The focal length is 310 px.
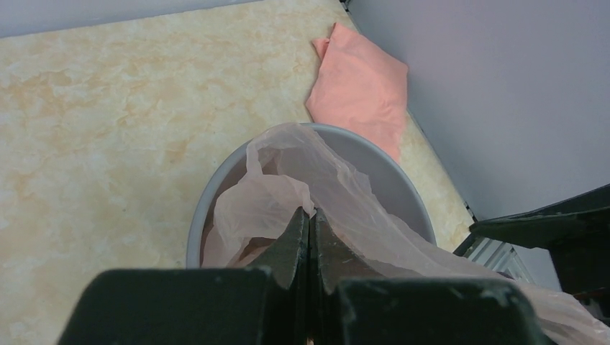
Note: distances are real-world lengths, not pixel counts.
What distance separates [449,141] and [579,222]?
627 mm

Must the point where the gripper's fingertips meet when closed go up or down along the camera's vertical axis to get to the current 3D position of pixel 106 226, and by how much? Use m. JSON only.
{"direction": "down", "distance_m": 0.056}

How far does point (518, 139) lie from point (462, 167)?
155 mm

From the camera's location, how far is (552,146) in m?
0.64

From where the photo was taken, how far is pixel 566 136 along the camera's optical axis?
0.62 m

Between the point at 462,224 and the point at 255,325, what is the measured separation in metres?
0.81

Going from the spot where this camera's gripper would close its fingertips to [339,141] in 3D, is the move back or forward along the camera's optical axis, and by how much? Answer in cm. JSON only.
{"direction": "forward", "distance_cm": 17.1}

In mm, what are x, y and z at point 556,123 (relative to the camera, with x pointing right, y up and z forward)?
(497, 100, 620)

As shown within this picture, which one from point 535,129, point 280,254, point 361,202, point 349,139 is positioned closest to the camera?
point 280,254

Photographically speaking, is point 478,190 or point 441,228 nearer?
point 441,228

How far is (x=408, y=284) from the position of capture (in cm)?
3.2

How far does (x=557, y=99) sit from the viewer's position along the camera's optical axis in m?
0.60

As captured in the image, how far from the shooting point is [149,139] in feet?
1.62

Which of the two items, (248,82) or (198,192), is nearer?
(198,192)

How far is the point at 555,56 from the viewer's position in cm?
57.6

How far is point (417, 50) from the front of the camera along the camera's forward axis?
0.78 meters

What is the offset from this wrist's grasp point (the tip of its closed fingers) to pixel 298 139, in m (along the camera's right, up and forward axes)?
(-0.009, 0.044, 0.083)

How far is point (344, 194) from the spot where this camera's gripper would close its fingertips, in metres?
0.07

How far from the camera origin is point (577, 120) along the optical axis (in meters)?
0.59

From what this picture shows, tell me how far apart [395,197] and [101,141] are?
1.414 feet

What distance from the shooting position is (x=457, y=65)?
71.8cm

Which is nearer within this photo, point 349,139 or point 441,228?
point 349,139

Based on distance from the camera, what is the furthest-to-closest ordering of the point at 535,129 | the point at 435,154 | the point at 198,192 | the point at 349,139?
the point at 435,154
the point at 535,129
the point at 198,192
the point at 349,139

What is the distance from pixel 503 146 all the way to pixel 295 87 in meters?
0.50

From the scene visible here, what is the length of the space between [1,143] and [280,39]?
503 millimetres

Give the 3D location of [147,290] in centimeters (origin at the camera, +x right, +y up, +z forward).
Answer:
(-1.7, -1.2, 3.2)

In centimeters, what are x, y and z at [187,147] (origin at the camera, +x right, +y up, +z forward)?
(-20.4, 4.1, 51.4)
